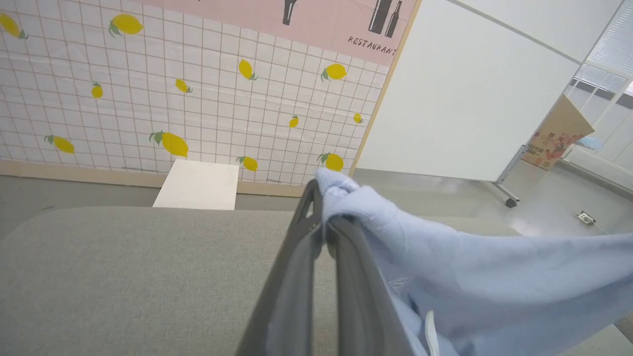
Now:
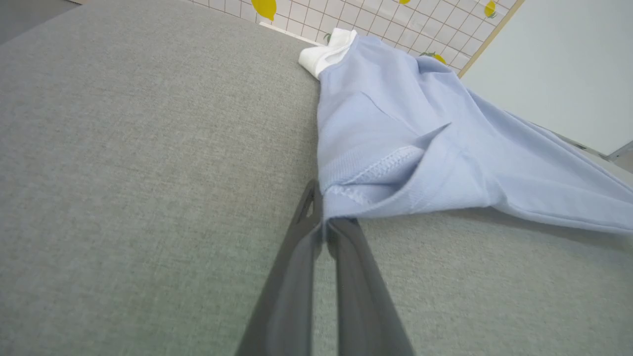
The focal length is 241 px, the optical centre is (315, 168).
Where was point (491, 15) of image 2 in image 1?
[360, 121]
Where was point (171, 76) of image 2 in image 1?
[87, 317]
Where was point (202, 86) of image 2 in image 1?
[113, 318]
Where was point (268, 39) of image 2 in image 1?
[168, 234]
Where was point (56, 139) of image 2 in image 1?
out of view
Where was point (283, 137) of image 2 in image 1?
[179, 344]
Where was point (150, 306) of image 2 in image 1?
out of view
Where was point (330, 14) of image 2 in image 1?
[236, 144]
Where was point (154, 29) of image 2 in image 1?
[68, 264]
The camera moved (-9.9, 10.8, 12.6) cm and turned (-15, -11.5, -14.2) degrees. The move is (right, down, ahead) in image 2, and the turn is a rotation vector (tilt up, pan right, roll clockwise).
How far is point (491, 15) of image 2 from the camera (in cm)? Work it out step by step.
In image 1: (360, 121)
Lens distortion: too large to triangulate
Depth by eye: about 67.6 cm
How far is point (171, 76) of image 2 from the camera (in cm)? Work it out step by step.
In image 1: (87, 317)
Lens distortion: too large to triangulate
Depth by eye: about 20.1 cm
